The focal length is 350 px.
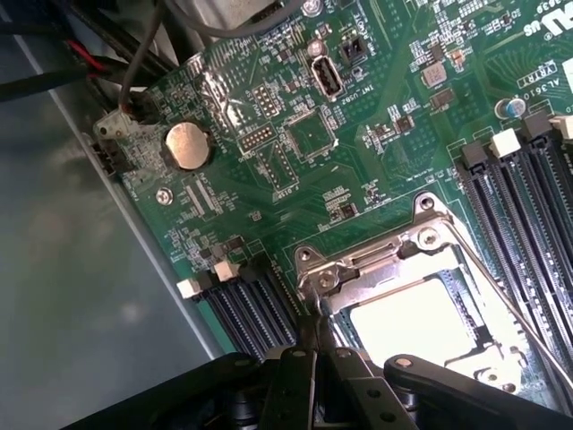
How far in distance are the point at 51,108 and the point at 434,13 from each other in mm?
158

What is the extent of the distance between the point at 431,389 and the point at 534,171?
0.301ft

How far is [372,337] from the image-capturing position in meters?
0.156

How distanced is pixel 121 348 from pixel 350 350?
0.085m

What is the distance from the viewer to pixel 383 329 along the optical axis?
15.4 cm

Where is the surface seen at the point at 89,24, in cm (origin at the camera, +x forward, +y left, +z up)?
(15.1, 8.5, 8.4)

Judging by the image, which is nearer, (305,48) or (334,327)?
(305,48)

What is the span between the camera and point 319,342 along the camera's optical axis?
122 millimetres

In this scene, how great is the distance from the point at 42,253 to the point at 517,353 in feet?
0.633

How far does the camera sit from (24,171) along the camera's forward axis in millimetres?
125

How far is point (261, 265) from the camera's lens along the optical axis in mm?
154

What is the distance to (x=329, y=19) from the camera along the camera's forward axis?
5.21 inches

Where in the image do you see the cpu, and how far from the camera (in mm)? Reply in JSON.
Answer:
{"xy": [421, 326], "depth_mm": 151}

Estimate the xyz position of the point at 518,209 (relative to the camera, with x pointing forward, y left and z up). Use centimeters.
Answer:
(13.5, -9.0, 0.4)

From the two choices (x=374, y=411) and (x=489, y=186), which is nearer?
(x=374, y=411)

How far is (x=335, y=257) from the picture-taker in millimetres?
155

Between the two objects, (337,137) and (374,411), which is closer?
(374,411)

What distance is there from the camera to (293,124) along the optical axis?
0.145 m

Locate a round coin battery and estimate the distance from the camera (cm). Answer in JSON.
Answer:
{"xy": [188, 146], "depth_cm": 15.1}
